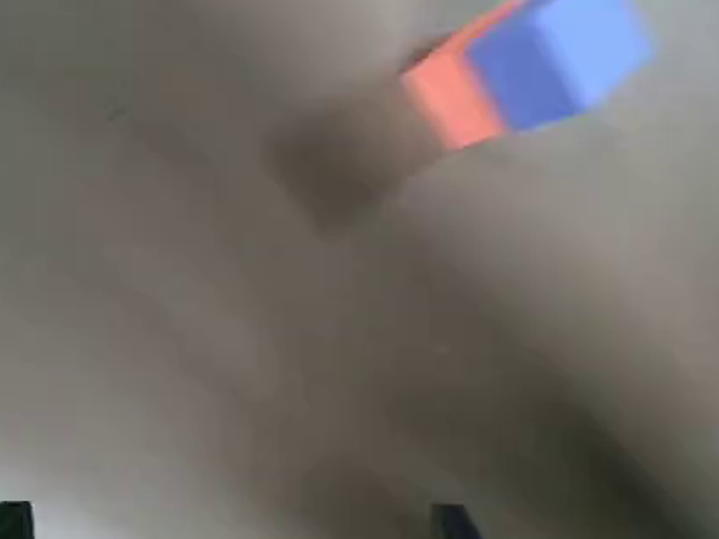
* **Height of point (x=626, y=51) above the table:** 12.0 cm
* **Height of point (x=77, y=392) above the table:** 0.0 cm
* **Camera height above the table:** 39.1 cm
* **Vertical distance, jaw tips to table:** 24.4 cm
